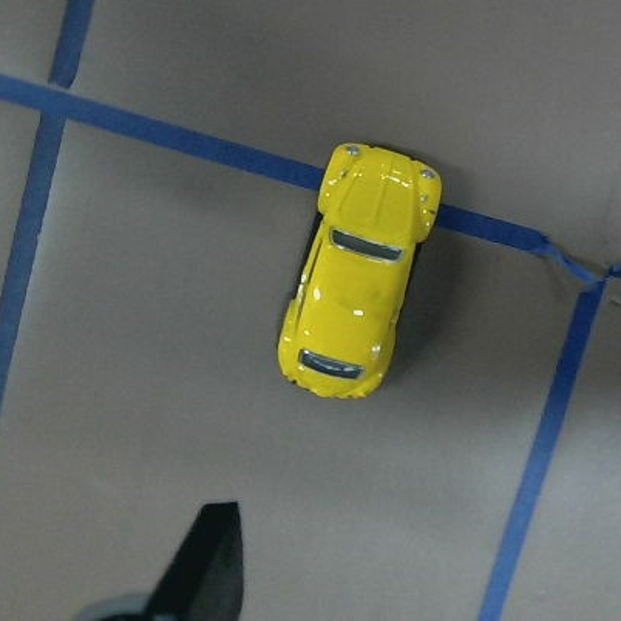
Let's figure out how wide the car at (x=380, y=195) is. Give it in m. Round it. The car at (x=380, y=195): about 0.04 meters.
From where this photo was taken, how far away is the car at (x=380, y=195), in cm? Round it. Depth: 28 centimeters.
